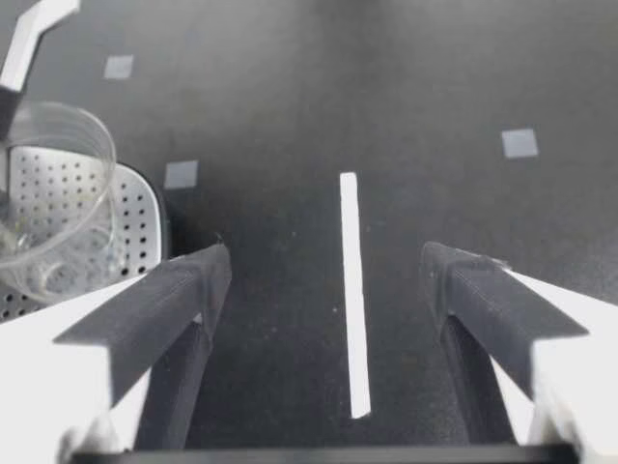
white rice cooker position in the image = white rice cooker not visible
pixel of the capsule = not in this picture
